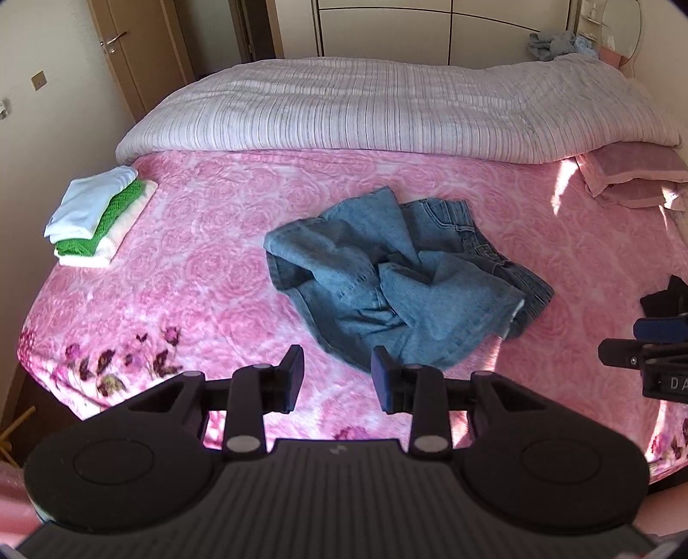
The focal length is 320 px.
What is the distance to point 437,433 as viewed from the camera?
6.5 cm

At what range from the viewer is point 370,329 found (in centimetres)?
52.6

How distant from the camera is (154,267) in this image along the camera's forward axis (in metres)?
0.635

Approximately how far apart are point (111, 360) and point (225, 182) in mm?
522

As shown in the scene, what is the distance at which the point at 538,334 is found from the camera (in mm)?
507

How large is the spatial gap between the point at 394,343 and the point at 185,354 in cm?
35.8

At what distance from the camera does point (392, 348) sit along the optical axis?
19.51 inches

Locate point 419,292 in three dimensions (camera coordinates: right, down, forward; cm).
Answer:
(11.7, 1.7, 47.1)

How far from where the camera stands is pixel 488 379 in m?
0.088

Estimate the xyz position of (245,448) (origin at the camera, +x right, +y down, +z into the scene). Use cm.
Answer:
(-2.0, 3.5, 6.0)

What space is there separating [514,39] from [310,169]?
1.755m

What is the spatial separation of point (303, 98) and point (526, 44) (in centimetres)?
166.5

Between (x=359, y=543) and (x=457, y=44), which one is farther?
(x=457, y=44)

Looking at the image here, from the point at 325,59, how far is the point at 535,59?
1.440 m

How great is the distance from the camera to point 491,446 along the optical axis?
57mm

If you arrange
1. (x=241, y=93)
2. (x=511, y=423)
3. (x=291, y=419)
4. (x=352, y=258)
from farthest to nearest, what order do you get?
(x=241, y=93)
(x=352, y=258)
(x=291, y=419)
(x=511, y=423)

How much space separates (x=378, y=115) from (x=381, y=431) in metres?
0.730

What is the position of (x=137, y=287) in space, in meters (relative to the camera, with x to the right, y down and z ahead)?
(-0.438, 0.013, 0.602)

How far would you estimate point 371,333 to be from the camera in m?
0.526

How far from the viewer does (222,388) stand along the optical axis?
90mm

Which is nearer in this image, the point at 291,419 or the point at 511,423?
the point at 511,423

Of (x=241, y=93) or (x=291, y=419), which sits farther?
(x=241, y=93)

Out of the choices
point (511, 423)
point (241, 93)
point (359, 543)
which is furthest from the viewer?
point (241, 93)
